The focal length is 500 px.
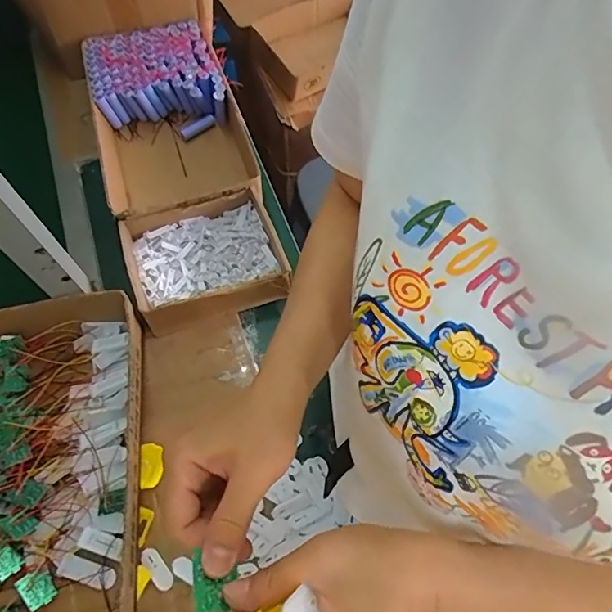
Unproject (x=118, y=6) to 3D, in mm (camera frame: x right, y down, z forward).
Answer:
(-304, -486, 802)

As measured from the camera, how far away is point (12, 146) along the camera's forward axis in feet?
4.141

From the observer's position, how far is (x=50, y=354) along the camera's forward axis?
65.0 centimetres

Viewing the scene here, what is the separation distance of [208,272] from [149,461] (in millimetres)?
274

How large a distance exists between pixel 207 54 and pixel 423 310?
0.760m

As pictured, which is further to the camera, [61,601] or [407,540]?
[61,601]

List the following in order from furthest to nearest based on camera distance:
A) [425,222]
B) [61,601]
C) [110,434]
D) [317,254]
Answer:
[110,434] > [61,601] > [317,254] > [425,222]

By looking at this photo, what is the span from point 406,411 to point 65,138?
0.767 meters

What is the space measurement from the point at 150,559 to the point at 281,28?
109.6 centimetres

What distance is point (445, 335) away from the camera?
245 mm

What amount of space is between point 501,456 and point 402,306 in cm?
8.6

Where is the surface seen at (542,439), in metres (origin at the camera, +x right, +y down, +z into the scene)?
(0.103, 0.058, 0.216)

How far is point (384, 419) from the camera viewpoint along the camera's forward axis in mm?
314

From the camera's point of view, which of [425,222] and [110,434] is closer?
[425,222]

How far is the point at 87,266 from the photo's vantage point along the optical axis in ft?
2.613

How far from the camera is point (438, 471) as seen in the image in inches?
10.79

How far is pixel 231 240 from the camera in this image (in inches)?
29.74

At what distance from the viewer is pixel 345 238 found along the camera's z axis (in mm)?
396

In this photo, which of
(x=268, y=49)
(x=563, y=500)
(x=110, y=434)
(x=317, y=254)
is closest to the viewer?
(x=563, y=500)

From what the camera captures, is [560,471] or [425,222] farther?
[425,222]

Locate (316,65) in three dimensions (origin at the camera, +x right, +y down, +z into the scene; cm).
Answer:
(2.3, -54.9, 113.3)

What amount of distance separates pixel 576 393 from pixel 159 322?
21.74 inches

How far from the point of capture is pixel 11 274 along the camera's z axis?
3.076 feet
